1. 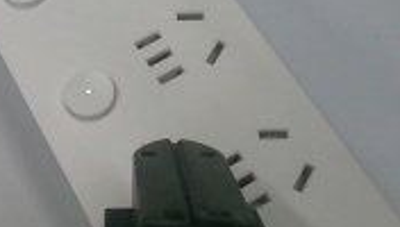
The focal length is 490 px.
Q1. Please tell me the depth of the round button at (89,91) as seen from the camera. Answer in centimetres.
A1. Roughly 13.1 centimeters

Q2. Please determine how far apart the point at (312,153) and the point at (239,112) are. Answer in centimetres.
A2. Roughly 2.1 centimeters

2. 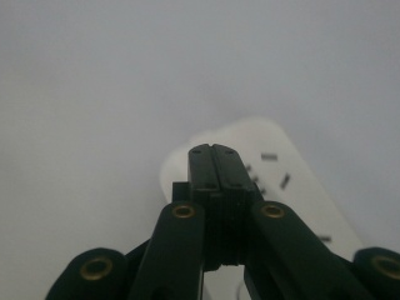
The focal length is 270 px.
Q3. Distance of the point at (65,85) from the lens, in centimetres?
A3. Roughly 18.2 centimeters

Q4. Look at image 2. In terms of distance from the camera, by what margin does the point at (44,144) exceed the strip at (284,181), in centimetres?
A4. Roughly 4.1 centimeters

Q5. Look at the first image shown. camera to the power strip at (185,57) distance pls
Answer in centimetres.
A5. Roughly 13.8 centimeters

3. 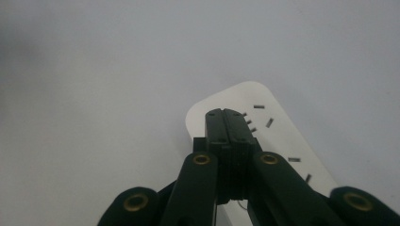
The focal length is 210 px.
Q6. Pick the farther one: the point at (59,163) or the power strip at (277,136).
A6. The point at (59,163)

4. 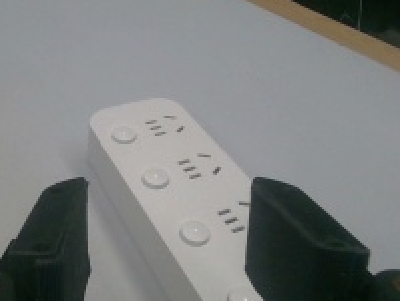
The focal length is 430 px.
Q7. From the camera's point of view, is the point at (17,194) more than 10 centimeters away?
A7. Yes

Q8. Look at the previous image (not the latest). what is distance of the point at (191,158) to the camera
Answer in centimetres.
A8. Roughly 7.2 centimeters

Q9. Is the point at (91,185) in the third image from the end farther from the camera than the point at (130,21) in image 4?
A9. No

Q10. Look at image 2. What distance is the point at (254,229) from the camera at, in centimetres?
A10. Roughly 7.0 centimeters

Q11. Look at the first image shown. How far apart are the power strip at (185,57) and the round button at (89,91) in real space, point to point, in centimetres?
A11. Roughly 2.8 centimeters

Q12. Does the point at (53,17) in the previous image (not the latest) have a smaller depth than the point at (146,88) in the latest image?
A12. Yes

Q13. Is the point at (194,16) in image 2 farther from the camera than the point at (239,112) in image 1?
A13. Yes

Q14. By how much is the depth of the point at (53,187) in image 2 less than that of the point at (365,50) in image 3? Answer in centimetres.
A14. 3.9 centimeters

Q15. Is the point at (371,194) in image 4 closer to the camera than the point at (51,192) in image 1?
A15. No

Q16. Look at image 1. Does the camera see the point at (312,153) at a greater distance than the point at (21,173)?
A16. No

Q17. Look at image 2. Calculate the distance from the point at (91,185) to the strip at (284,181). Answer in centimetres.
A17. Roughly 10.6 centimeters

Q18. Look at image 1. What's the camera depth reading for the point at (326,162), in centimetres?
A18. Roughly 13.0 centimeters

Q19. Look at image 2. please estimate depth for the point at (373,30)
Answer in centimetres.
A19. Roughly 20.0 centimeters

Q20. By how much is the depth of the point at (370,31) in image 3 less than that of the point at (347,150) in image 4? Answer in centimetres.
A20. 14.2 centimeters

